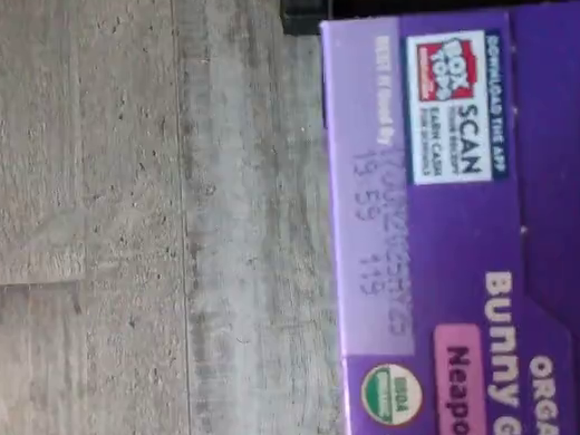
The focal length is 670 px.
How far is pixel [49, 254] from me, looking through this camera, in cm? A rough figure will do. About 39 centimetres
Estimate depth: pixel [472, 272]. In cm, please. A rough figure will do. About 11 centimetres
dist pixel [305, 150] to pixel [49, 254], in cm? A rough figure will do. About 16 centimetres
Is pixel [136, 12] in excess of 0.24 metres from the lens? Yes
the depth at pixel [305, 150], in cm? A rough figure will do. About 39 centimetres
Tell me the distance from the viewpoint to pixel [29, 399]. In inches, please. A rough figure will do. About 15 inches
